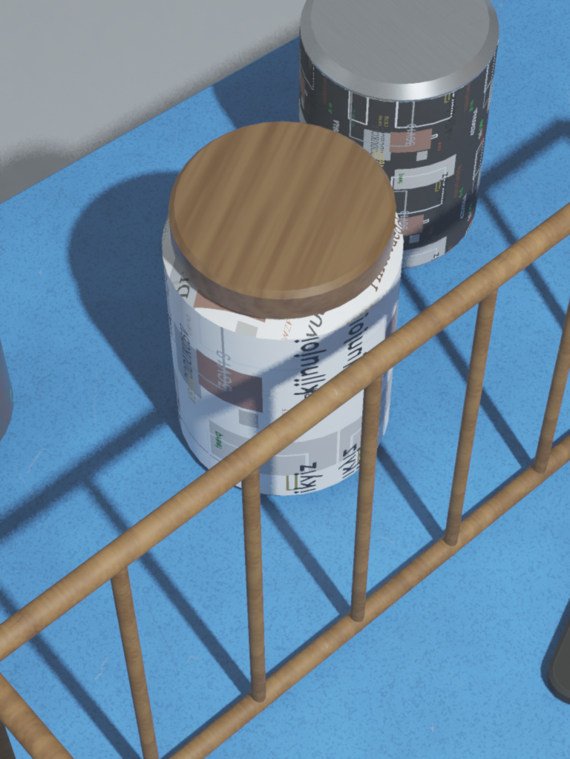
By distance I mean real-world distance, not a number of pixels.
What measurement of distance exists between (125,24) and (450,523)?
46.15 inches

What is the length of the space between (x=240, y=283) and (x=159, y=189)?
0.647ft

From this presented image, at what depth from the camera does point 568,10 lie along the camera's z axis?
821 mm

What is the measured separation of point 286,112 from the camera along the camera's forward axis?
2.587 feet

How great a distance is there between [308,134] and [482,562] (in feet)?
0.567

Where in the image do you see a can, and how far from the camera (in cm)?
[407,101], 65.2 cm

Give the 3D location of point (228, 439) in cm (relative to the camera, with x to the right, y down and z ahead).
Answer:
(-2.1, 2.2, 65.2)

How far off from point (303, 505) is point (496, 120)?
0.688ft

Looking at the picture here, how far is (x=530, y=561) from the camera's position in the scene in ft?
2.188

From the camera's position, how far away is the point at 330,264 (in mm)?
582

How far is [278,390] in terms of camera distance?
0.615 m

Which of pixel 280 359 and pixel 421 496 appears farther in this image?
pixel 421 496

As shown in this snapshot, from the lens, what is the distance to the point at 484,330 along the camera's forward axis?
21.49 inches

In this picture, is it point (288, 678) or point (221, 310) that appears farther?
point (288, 678)

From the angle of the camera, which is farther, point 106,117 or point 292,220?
point 106,117

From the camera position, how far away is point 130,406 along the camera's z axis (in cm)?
70.5

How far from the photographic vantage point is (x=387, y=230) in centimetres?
59.0

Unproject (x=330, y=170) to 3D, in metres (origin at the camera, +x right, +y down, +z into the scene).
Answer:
(0.015, -0.070, 0.604)
